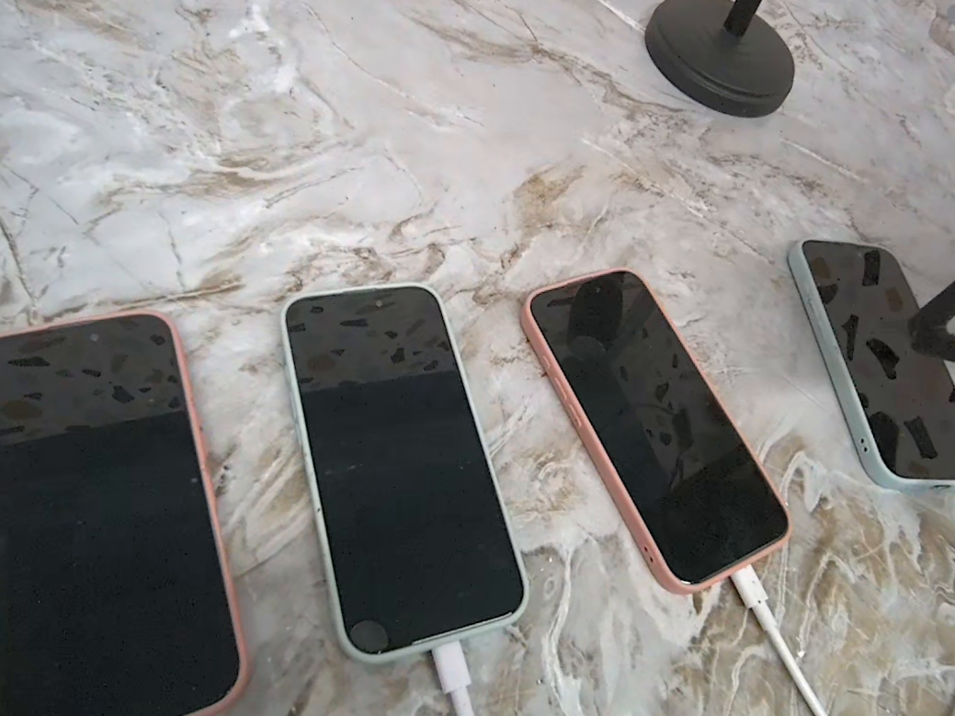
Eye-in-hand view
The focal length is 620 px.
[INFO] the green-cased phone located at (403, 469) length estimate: 14.5 centimeters
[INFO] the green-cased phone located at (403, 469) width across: 7.1 centimeters
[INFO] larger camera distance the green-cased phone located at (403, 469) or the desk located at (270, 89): the desk
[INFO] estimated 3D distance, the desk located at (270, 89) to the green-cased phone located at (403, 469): 22.3 centimeters
